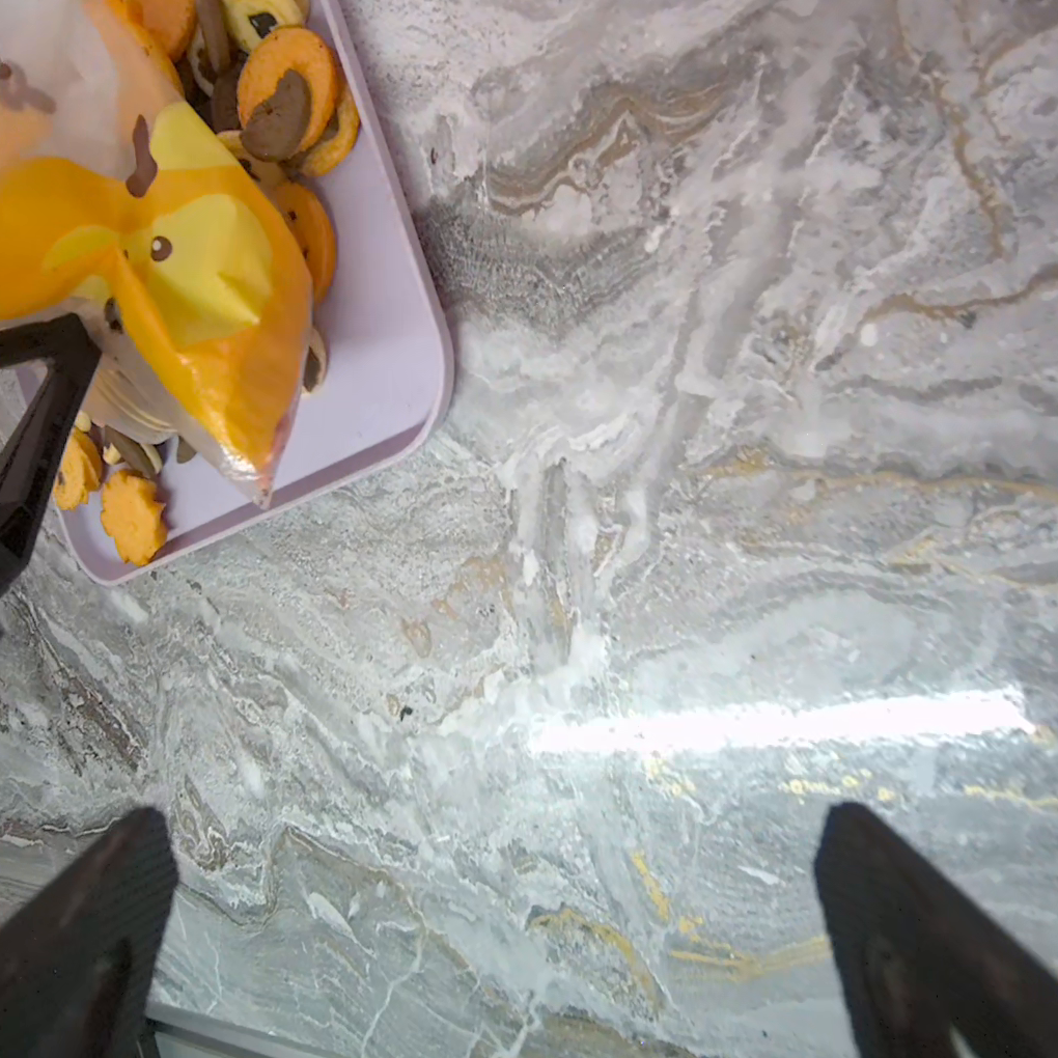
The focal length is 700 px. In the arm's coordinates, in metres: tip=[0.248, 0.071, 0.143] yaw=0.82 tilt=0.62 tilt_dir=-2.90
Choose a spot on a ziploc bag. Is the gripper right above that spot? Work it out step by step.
Ziploc bag: pixel (86, 207)
Where the gripper would land: (720, 571)
Gap right in the image ≈ -0.165 m
Gap up in the image ≈ 0.099 m
Image right, in the arm's axes = (cos(yaw), sin(yaw)) = (cos(0.82), sin(0.82)) = (0.682, 0.731)
Image up, in the arm's axes = (-sin(yaw), cos(yaw)) = (-0.731, 0.682)
Move = gap right × image right + gap up × image up = -0.165 × (0.682, 0.731) + 0.099 × (-0.731, 0.682) = (-0.185, -0.053) m
Goal = tip + move = (0.248, 0.071) + (-0.185, -0.053) = (0.063, 0.018) m
Length of the move = √((-0.185)² + (-0.053)²) = 0.192 m
Lined up (within 0.02 m)? 0.192 ≥ 0.02, so no
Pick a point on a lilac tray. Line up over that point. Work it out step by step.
Lilac tray: pixel (370, 415)
Where the gripper would land: (720, 571)
Gap right in the image ≈ -0.132 m
Gap up in the image ≈ 0.037 m
Image right, in the arm's axes = (cos(yaw), sin(yaw)) = (cos(0.82), sin(0.82)) = (0.682, 0.731)
Image up, in the arm's axes = (-sin(yaw), cos(yaw)) = (-0.731, 0.682)
Move = gap right × image right + gap up × image up = -0.132 × (0.682, 0.731) + 0.037 × (-0.731, 0.682) = (-0.117, -0.071) m
Goal = tip + move = (0.248, 0.071) + (-0.117, -0.071) = (0.131, 0.000) m
Length of the move = √((-0.117)² + (-0.071)²) = 0.137 m
Lined up to begin with (within 0.02 m)? 0.137 ≥ 0.02, so no
